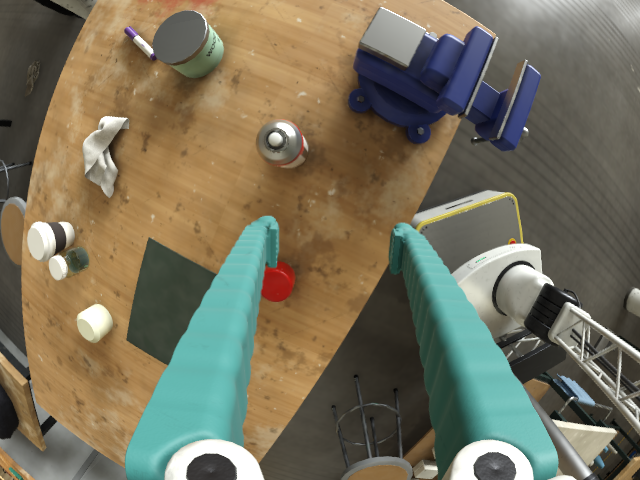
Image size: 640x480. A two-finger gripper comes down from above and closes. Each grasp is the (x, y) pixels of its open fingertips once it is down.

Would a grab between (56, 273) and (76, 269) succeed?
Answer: Yes

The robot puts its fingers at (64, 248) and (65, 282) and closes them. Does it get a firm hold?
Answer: Yes

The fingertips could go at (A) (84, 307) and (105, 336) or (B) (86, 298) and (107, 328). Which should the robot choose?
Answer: A

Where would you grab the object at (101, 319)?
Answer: [[84, 308], [104, 338]]

